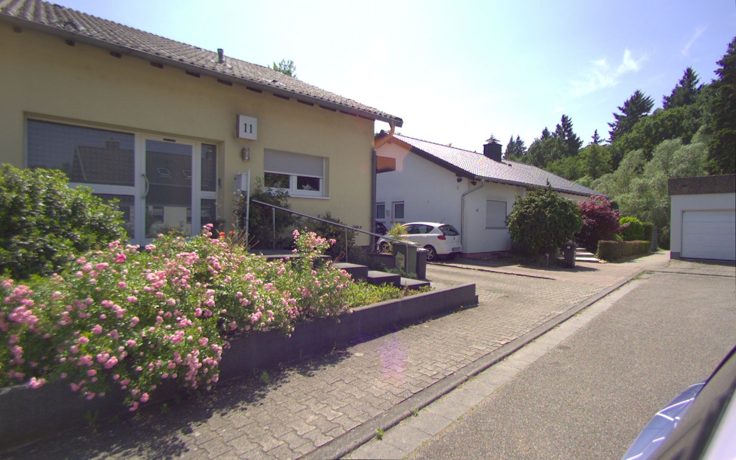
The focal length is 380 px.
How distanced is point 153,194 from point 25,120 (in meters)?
2.03

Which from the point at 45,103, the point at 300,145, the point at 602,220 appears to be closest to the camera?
the point at 45,103

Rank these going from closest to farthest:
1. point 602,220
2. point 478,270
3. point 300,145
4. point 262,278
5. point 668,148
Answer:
point 262,278, point 300,145, point 478,270, point 602,220, point 668,148

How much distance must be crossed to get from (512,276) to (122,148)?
10.4 meters

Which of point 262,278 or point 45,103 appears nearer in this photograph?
point 262,278

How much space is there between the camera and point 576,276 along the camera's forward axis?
38.3ft

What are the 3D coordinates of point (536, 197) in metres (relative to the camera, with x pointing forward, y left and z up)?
(15.18, -6.93, 1.07)

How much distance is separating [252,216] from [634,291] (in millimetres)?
9103

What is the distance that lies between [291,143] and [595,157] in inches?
3395

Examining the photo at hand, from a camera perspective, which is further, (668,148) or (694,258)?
(668,148)

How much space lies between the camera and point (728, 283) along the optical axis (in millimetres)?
10755

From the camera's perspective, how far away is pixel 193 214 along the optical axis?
7.49 metres

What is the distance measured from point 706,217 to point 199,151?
20.5 m

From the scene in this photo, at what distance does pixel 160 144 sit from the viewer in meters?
7.11

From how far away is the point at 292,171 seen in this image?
8.72 m

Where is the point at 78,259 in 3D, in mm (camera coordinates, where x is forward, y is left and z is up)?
(3284, 2460, -284)

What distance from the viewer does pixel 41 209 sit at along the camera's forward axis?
358 cm

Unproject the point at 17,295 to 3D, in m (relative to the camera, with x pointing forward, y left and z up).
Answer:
(2.78, 2.53, -0.49)

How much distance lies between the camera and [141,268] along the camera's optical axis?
3356mm

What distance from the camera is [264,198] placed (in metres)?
7.47

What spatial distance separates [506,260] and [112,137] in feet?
46.4

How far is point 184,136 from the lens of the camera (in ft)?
23.6

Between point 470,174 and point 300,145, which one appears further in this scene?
point 470,174
